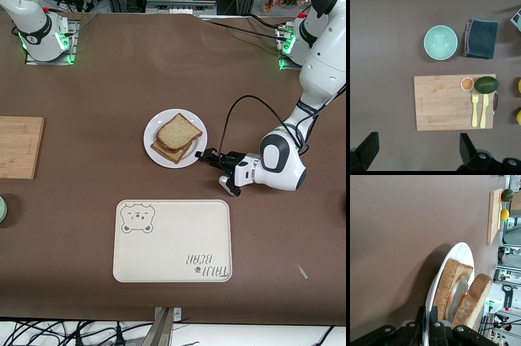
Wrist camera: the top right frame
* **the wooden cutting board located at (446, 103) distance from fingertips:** 41.8 cm.
